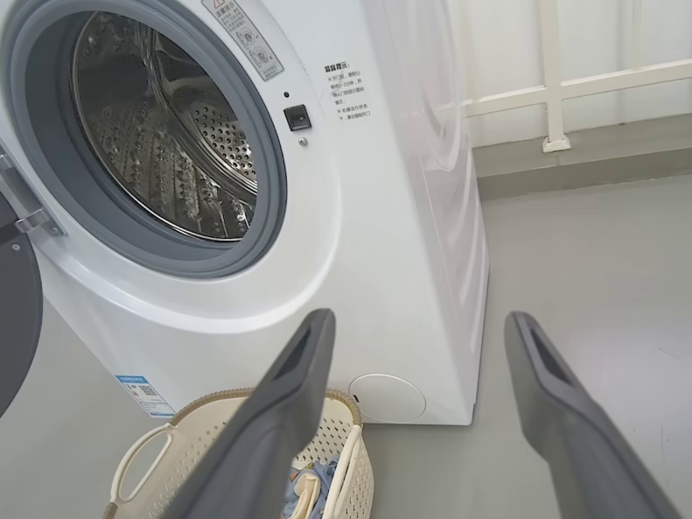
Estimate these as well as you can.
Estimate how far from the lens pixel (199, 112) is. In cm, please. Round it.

roughly 75 cm

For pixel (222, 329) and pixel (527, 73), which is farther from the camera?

pixel (527, 73)

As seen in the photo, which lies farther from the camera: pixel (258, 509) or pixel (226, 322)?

pixel (226, 322)

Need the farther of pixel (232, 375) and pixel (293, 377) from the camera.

pixel (232, 375)

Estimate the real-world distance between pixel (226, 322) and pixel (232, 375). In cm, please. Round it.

roughly 9 cm

